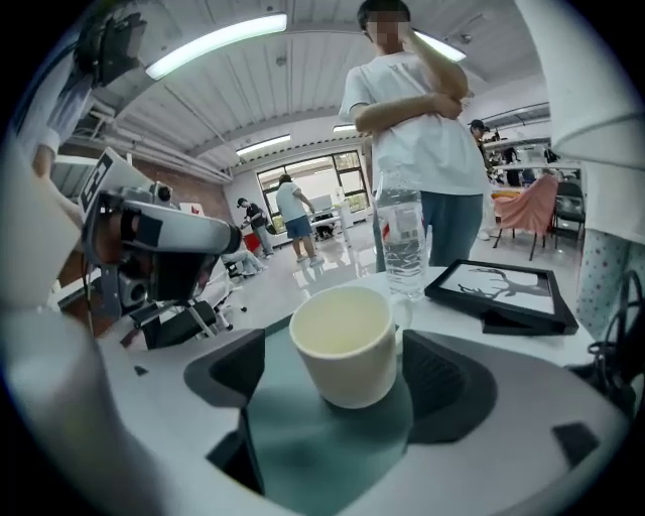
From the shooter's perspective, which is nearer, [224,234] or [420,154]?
[224,234]

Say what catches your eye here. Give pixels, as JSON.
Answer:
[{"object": "cup", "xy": [343, 324]}, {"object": "tray", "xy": [312, 443]}]

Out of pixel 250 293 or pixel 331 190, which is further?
pixel 331 190

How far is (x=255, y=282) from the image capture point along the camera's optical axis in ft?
7.97

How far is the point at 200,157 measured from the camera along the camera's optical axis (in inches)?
97.10

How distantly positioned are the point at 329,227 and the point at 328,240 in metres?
0.35

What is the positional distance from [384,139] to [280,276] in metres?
2.31

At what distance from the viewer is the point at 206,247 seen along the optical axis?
0.09 m

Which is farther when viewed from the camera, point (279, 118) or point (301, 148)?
point (301, 148)

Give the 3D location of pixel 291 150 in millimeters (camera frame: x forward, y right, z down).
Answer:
(3992, -1036, -3190)

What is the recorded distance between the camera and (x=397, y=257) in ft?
0.69

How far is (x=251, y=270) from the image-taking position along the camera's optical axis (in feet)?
9.29

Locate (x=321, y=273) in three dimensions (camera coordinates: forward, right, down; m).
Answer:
(2.120, -0.058, 0.243)

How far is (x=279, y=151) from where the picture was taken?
3.92 metres

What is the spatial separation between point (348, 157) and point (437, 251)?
5.00 metres

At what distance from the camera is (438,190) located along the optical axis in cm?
32.5

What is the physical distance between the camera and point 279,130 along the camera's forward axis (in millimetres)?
2742

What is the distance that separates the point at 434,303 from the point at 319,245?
3362 mm
